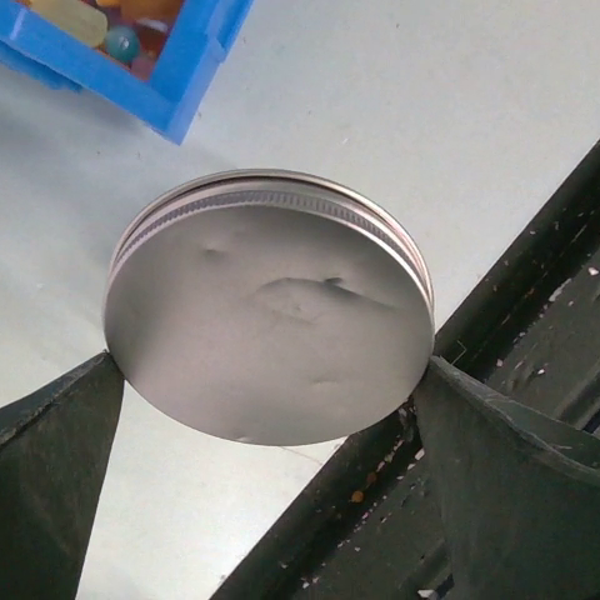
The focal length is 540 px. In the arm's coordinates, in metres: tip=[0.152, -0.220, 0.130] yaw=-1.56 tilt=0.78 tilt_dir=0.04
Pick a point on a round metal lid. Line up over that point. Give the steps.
Round metal lid: pixel (268, 300)
Going straight down, the gripper lands at: (265, 365)
Error right in the picture: about 0.002 m
Error up in the picture: about 0.020 m
Picture right, in the arm's axes = (cos(yaw), sin(yaw)) = (cos(-1.56), sin(-1.56)) = (0.011, -1.000)
Picture up, in the arm's axes = (-sin(yaw), cos(yaw)) = (1.000, 0.011)
Move = error right * picture right + error up * picture up = 0.002 * (0.011, -1.000) + 0.020 * (1.000, 0.011) = (0.020, -0.002) m
New position = tip + move = (0.152, -0.220) + (0.020, -0.002) = (0.172, -0.222) m
Length of the move = sqrt(0.020^2 + (-0.002)^2) = 0.02010 m
Lined up already (within 0.02 m)? 0.02010 >= 0.02, so no
